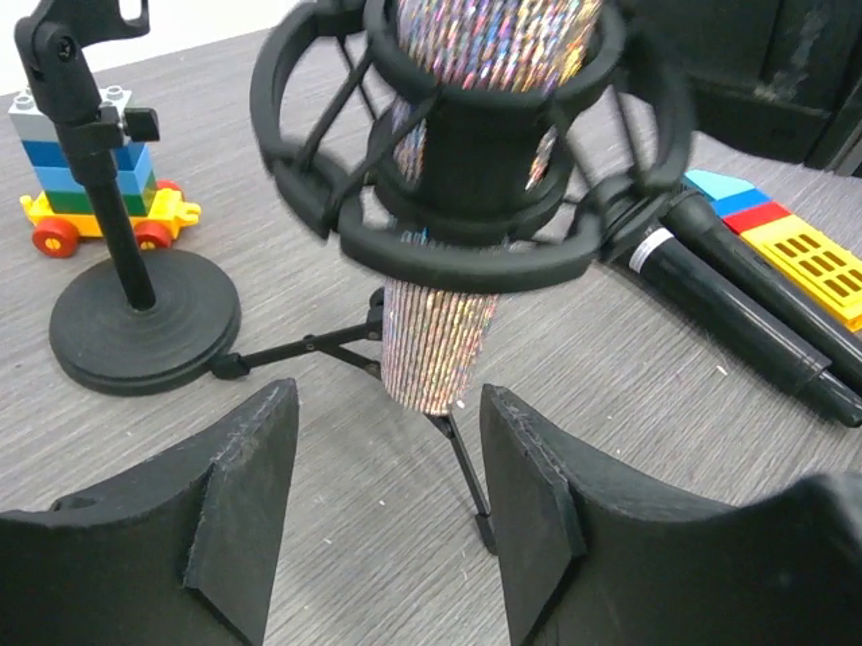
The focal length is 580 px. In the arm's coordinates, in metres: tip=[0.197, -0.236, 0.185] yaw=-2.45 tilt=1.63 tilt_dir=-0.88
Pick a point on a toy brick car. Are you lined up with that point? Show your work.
Toy brick car: at (135, 179)
Where the gripper would land if it went straight down: (384, 396)
Offset right in the picture: about -0.157 m
Offset up in the picture: about 0.239 m
Picture right, in the arm's axes = (cos(yaw), sin(yaw)) = (cos(-2.45), sin(-2.45)) = (-0.770, -0.638)
Picture up, in the arm's axes = (-sin(yaw), cos(yaw)) = (0.638, -0.770)
Move = offset right * picture right + offset up * picture up = -0.157 * (-0.770, -0.638) + 0.239 * (0.638, -0.770) = (0.273, -0.084) m
Target = tip + move = (0.197, -0.236) + (0.273, -0.084) = (0.470, -0.320) m
Distance to move = sqrt(0.273^2 + (-0.084)^2) = 0.286 m
Lined up (within 0.02 m)? 0.286 >= 0.02, so no
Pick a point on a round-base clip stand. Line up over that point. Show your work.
Round-base clip stand: at (144, 323)
Where the gripper would land if it went straight down: (384, 396)
Offset right in the picture: about -0.136 m
Offset up in the picture: about 0.154 m
Picture right, in the arm's axes = (cos(yaw), sin(yaw)) = (cos(-2.45), sin(-2.45)) = (-0.770, -0.638)
Picture up, in the arm's axes = (-sin(yaw), cos(yaw)) = (0.638, -0.770)
Move = offset right * picture right + offset up * picture up = -0.136 * (-0.770, -0.638) + 0.154 * (0.638, -0.770) = (0.203, -0.032) m
Target = tip + move = (0.197, -0.236) + (0.203, -0.032) = (0.400, -0.268) m
Distance to move = sqrt(0.203^2 + (-0.032)^2) = 0.206 m
Already lined up (within 0.02 m)? 0.206 >= 0.02, so no
